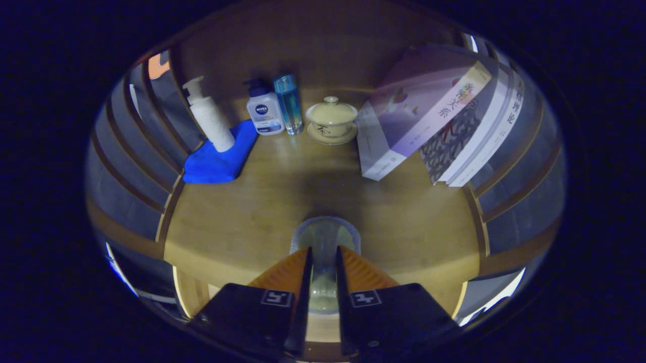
the dark pump at <264, 112> distance from the spot at <356, 104> ... 165 mm.
deeper object, the spot at <281, 252> vs the spot at <303, 166> ... The spot at <303, 166>.
the spot at <206, 186> z distance from camera ... 232 mm.
the white pump bottle at <209, 119> z distance from camera ... 201 mm.
estimated depth of the blue cloth ... 246 mm.
